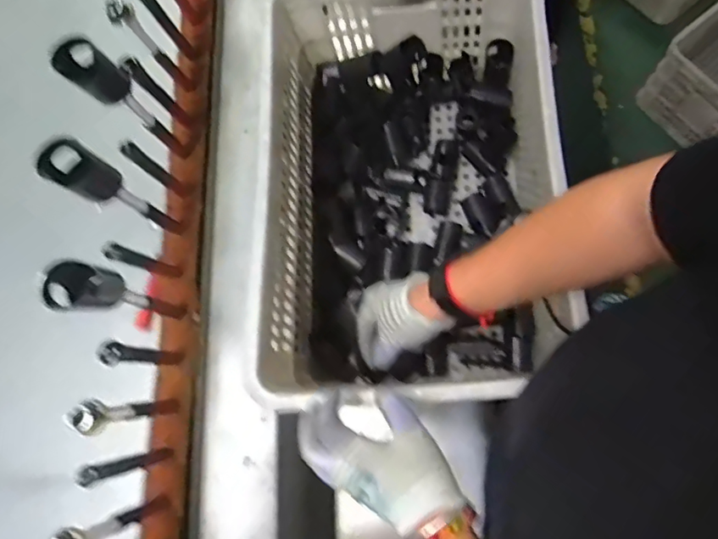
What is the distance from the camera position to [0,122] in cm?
85.6

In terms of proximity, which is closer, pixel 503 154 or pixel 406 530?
pixel 406 530

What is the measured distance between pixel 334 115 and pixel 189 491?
54.3 cm

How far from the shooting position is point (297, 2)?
2.291ft

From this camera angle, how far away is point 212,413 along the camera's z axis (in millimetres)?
686

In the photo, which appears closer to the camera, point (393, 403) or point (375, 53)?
point (393, 403)

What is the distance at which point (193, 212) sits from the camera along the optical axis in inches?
28.08

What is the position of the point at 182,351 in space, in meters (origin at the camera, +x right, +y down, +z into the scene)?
(-0.211, 0.097, 0.686)

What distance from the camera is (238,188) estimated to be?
742mm

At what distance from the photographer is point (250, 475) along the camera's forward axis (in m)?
0.67

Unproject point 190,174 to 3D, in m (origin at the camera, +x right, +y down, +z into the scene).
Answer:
(-0.217, -0.126, 0.711)

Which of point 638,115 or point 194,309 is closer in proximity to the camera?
point 194,309

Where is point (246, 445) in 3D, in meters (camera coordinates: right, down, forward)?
(-0.131, 0.206, 0.675)

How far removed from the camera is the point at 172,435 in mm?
662

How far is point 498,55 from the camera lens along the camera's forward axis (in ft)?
2.58

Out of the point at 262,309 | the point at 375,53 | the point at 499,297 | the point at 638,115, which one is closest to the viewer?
the point at 499,297

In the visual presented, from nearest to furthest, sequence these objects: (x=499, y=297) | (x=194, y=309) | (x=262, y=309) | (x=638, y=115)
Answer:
(x=499, y=297) → (x=262, y=309) → (x=194, y=309) → (x=638, y=115)

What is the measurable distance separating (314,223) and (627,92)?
137.7 centimetres

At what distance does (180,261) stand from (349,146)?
312 mm

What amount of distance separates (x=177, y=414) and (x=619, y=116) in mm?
1594

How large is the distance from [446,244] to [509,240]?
31.9cm

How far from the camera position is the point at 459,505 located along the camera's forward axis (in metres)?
0.46

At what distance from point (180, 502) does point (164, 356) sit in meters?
0.17
